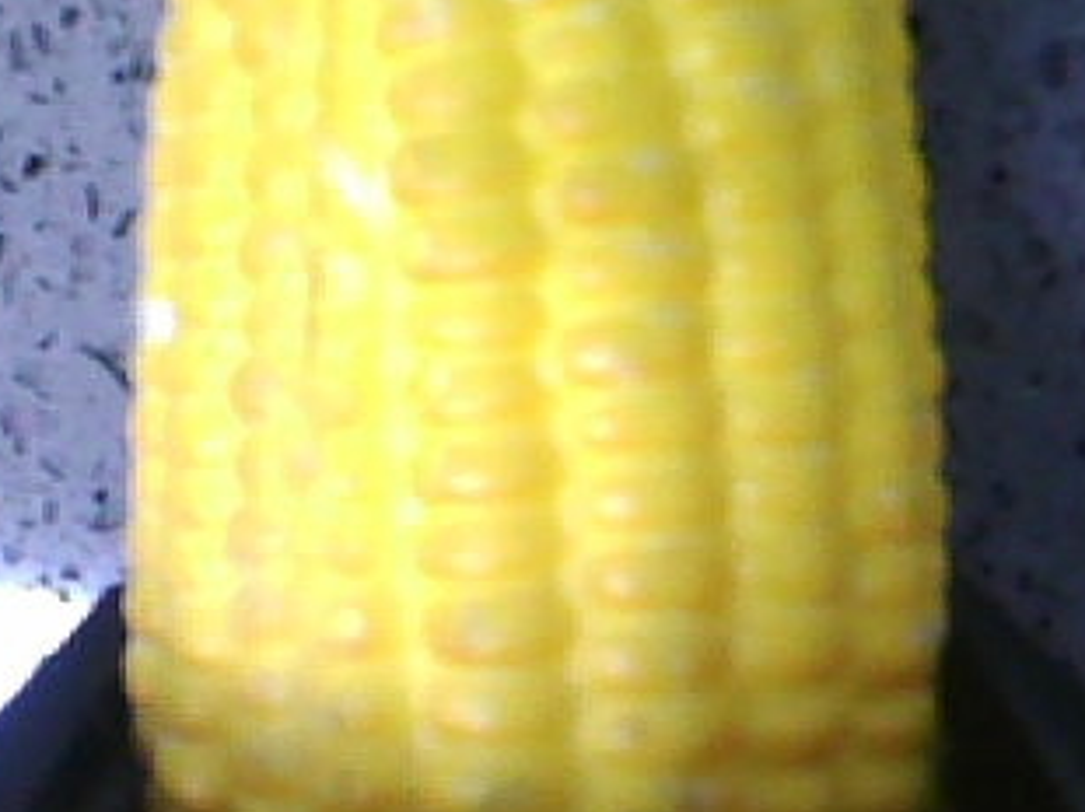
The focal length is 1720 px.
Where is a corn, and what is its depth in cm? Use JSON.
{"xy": [533, 614], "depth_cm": 7.9}
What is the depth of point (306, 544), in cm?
8.3
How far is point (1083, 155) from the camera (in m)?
0.13
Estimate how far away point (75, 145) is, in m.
0.14
